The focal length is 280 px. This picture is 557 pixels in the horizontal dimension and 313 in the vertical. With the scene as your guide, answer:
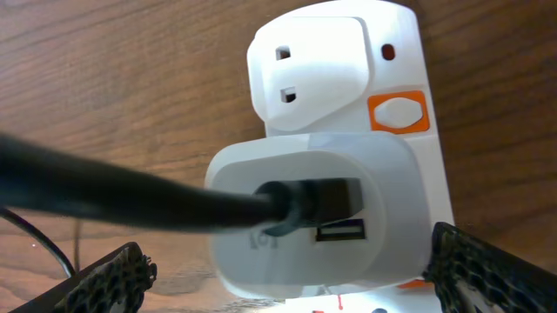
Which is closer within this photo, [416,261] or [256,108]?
[416,261]

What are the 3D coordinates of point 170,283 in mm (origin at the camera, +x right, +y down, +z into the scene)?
(-61, 74, 161)

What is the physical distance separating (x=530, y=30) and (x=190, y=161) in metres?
0.167

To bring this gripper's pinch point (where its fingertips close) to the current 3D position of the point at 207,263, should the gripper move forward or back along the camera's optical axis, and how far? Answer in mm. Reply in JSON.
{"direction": "forward", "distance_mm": 59}

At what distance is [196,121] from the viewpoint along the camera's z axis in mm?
161

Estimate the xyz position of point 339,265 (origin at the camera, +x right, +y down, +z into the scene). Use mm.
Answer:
(17, 29, 74)

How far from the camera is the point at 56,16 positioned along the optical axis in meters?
0.207

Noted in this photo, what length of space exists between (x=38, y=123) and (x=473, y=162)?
27.5 cm

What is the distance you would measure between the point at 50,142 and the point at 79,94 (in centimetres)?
4.4

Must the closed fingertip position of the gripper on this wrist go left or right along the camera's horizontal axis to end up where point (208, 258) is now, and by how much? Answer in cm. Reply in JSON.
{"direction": "left", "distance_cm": 3.7}

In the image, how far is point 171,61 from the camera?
0.556 feet

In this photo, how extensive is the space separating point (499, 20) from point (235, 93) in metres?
0.122

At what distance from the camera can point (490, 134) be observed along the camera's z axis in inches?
4.48

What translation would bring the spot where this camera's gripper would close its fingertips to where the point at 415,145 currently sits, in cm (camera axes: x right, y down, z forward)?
(5.1, -3.8, 0.7)

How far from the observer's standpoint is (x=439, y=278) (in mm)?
80

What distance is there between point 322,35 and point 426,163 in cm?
6.2

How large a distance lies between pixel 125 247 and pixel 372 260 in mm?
74

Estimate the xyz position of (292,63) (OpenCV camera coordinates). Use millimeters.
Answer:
(7, -37, 113)

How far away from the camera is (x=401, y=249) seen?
7.2 cm

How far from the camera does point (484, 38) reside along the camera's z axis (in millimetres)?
116

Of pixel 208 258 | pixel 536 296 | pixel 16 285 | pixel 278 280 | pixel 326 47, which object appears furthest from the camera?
pixel 16 285

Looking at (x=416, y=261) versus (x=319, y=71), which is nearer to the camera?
(x=416, y=261)

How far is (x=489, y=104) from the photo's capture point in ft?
0.375

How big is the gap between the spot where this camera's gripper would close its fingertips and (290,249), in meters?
0.018

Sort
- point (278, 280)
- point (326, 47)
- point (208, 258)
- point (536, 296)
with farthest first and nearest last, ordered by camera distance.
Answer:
point (208, 258) → point (326, 47) → point (278, 280) → point (536, 296)

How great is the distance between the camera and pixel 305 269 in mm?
77

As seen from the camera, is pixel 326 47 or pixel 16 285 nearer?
pixel 326 47
